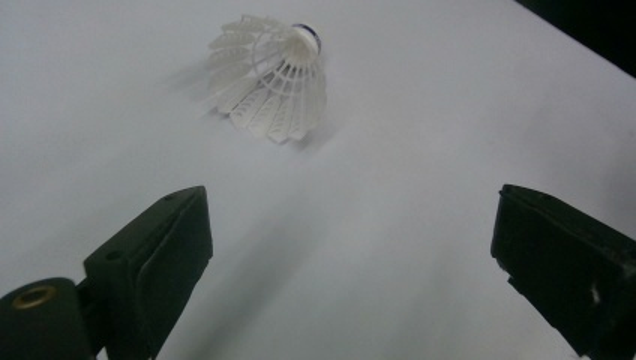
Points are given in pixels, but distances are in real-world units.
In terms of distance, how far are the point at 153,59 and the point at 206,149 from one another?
0.070 metres

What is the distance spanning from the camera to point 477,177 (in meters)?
0.205

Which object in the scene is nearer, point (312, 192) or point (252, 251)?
point (252, 251)

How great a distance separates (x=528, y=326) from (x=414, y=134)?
0.123 metres

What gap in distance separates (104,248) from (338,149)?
0.142 metres

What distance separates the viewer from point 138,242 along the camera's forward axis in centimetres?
6.6

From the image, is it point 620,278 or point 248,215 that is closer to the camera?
point 620,278

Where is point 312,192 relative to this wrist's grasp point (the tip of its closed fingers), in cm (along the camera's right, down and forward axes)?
(-1.3, -0.1, 6.0)

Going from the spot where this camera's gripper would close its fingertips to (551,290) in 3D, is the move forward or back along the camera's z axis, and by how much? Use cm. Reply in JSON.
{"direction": "back", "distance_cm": 4.1}

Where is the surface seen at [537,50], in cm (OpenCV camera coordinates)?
(19.8, -11.7, 29.2)

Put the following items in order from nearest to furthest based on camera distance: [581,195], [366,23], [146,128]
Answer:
[146,128] < [581,195] < [366,23]

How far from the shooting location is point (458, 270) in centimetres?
17.2

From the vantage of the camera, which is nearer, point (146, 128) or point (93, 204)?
point (93, 204)

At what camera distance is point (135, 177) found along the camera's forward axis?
0.155 metres

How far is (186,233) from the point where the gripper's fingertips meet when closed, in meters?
0.054

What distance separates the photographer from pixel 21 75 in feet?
0.547

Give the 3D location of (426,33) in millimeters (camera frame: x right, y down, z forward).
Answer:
(89, -121, 267)

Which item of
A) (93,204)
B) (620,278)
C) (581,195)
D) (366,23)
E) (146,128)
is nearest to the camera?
(620,278)

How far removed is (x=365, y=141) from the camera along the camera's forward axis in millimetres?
199

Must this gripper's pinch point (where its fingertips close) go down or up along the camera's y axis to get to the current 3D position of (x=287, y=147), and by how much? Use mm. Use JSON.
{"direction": "up", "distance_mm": 26}

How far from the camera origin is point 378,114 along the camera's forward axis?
212mm

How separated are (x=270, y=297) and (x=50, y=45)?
18.3 cm

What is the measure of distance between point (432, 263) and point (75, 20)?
24.7cm

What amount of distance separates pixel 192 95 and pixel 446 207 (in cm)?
16.0

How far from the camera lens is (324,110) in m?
0.201

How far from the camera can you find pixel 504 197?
0.086m

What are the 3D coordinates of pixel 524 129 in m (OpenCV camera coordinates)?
(0.151, -0.037, 0.237)
